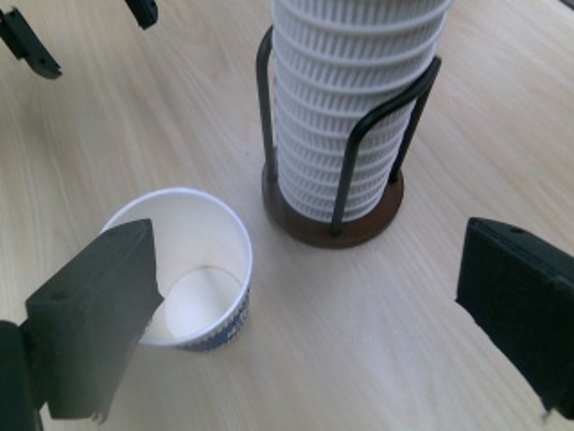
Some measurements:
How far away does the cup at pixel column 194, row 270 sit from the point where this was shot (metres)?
Approx. 0.277 m.
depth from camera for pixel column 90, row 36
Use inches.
Approx. 15.9 in.
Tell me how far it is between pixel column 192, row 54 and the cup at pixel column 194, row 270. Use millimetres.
Approx. 228 mm.
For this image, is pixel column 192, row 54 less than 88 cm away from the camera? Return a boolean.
True
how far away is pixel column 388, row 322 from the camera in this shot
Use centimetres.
Approx. 25.9 cm.
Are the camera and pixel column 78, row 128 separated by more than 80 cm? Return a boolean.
False
